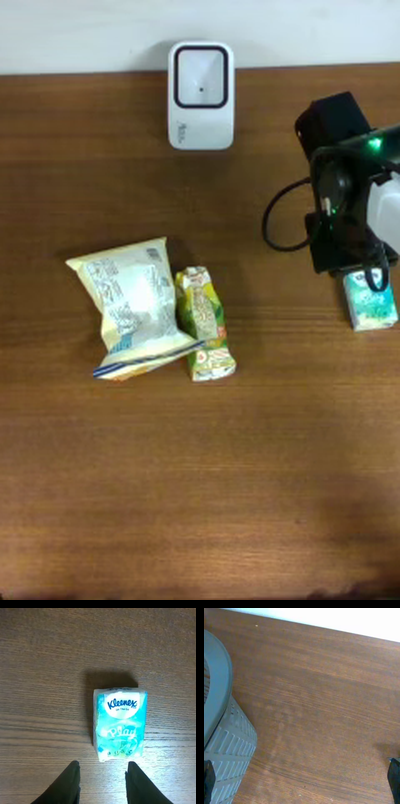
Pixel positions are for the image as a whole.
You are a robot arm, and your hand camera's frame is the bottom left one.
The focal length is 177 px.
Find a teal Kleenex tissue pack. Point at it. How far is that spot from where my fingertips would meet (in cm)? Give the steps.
Where the fingertips would meet: at (101, 770), depth ≈ 9.5 cm
Teal Kleenex tissue pack: at (120, 723), depth ≈ 17.8 cm
Ahead = object depth - fingertip depth = 17.8 - 9.5 = 8.3 cm
Right of the fingertips ≈ 1.8 cm
Down from the fingertips ≈ -1.6 cm
Straight-line distance = √(ahead² + right² + down²) = √(8.3² + 1.8² + (-1.6)²) = 8.6 cm
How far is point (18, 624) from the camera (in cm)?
16.6
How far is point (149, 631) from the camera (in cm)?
18.8
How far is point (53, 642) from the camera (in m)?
0.175
